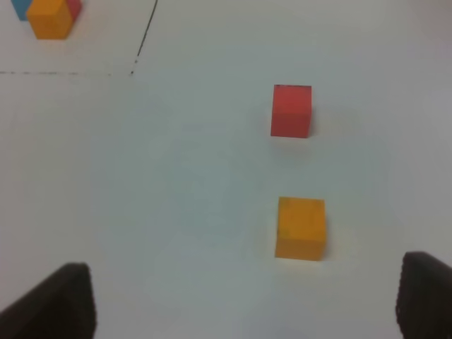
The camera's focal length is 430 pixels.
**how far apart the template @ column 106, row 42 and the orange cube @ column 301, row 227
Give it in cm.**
approx. 37.6 cm

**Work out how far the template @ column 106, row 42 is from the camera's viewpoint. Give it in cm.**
approx. 57.1 cm

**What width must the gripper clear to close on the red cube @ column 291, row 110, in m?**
approx. 0.040 m

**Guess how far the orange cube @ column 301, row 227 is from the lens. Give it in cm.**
approx. 35.7 cm

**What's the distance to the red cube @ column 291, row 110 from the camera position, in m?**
approx. 0.439 m

